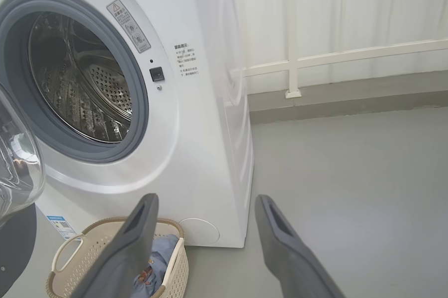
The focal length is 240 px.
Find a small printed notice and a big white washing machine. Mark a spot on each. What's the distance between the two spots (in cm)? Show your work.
Small printed notice: pixel (185, 51), depth ≈ 34.7 cm
Big white washing machine: pixel (147, 111), depth ≈ 44.2 cm
Gap in the image plane ≈ 9.8 cm
Depth gap = 44.2 - 34.7 = 9.5 cm
Straight-line distance = √(gap in the image plane² + depth gap²) = √(9.8² + 9.5²) = 13.6 cm
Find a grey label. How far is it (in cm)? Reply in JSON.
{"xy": [116, 8], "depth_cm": 35.0}
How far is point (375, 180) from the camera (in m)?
0.672
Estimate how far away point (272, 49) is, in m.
1.057
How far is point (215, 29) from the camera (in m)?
0.374
